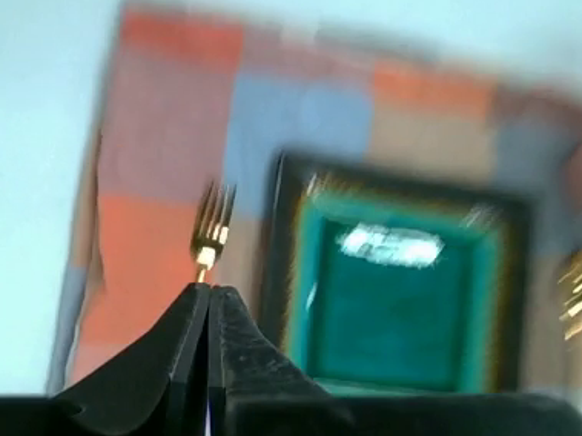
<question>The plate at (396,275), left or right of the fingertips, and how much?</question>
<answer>Right: 130 mm</answer>
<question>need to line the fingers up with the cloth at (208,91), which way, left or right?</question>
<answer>Left</answer>
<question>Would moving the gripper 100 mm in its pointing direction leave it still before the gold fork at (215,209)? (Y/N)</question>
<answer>Y</answer>
